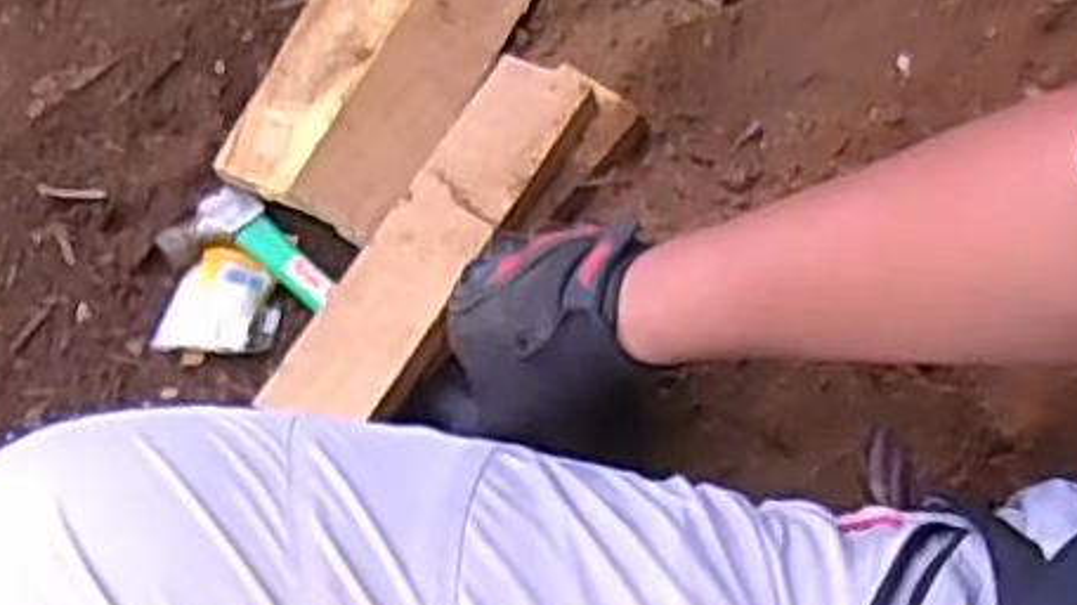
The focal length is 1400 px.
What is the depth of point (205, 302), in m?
0.776
